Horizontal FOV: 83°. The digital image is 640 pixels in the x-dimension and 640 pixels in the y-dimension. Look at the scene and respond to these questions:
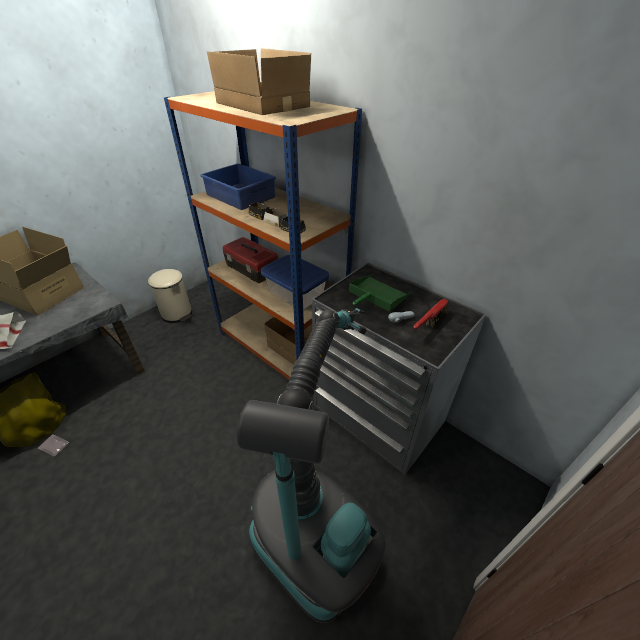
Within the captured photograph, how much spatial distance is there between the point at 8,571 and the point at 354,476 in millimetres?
1652

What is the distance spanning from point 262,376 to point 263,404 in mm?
1677

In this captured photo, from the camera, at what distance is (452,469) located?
6.530 ft

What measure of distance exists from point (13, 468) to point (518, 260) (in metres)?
2.77

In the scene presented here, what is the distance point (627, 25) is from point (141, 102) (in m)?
2.50

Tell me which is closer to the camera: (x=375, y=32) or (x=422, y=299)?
(x=375, y=32)

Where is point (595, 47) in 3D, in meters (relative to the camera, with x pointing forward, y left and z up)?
(1.027, -0.786, 0.778)

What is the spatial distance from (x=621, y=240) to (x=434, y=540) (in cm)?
149.1

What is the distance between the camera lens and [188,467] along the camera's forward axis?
2.00 metres

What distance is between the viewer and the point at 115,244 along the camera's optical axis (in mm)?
2620

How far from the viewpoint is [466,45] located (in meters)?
1.23

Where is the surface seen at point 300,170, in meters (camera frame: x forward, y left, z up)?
(2.032, 0.110, 0.844)

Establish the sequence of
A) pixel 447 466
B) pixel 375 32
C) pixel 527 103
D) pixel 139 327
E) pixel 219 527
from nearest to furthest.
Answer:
pixel 527 103, pixel 375 32, pixel 219 527, pixel 447 466, pixel 139 327

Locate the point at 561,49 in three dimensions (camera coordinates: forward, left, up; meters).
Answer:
(1.076, -0.722, 0.809)

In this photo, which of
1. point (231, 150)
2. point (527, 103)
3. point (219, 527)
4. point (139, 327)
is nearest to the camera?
point (527, 103)

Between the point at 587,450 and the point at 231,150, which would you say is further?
the point at 231,150

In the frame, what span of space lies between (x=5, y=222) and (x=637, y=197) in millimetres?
2994

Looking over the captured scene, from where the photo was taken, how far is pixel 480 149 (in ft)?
4.45

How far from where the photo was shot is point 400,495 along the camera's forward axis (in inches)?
74.11

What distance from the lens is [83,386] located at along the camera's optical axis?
2430 millimetres

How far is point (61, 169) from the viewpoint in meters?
2.19

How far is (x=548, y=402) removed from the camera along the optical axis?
168.1 centimetres

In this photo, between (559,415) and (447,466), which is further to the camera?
(447,466)
